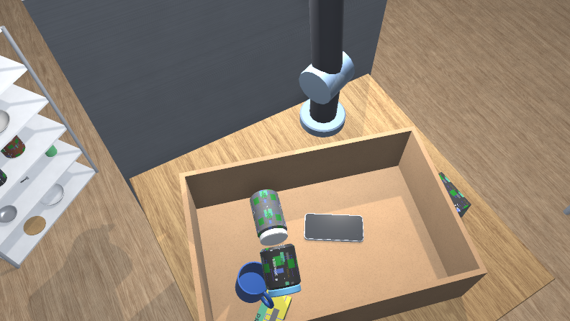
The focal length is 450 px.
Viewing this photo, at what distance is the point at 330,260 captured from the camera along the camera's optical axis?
3.714ft

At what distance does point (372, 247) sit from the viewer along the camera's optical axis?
3.771 ft

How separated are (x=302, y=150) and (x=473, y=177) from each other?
4.754 ft

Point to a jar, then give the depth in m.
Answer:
[268,217], 1.113 m

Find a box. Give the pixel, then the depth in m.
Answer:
(273, 312), 1.035 m

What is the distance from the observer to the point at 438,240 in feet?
3.672

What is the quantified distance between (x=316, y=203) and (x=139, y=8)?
64.2 cm

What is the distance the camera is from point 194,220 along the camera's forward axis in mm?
1096

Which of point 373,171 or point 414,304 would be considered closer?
point 414,304

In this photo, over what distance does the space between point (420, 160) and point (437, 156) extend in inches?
8.12

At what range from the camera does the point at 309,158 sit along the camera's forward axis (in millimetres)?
1139

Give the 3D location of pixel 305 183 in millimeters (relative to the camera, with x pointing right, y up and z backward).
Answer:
(57, -62, -1238)

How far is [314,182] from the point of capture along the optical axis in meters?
1.247

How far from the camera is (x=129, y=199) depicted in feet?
7.137

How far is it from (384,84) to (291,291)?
1.868 m

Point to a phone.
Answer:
[334,227]

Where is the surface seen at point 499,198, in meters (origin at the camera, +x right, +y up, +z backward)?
(1.046, -0.185, -2.177)

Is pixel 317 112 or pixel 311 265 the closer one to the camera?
pixel 311 265

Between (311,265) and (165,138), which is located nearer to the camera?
(311,265)

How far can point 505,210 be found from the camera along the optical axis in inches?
84.27
